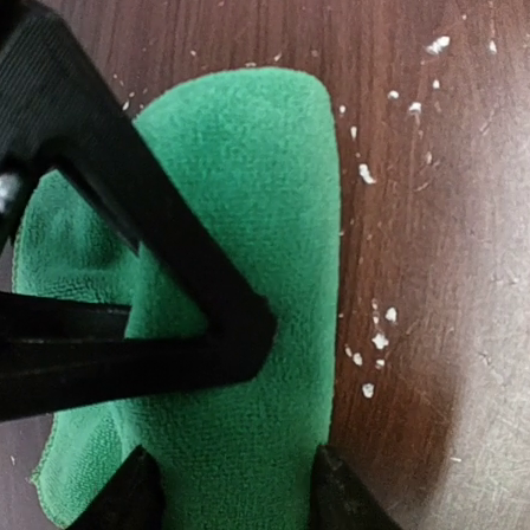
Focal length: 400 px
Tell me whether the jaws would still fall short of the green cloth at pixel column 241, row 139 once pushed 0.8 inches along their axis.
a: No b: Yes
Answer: b
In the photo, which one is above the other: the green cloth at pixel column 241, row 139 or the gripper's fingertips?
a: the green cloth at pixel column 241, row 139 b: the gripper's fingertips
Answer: a
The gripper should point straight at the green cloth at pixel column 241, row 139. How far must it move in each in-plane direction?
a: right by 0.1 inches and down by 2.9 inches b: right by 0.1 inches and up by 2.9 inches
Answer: b
